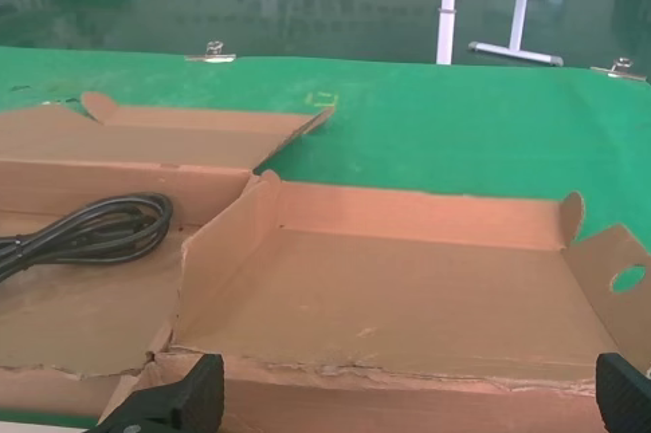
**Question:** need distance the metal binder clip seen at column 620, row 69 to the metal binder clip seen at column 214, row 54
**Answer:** 0.582 meters

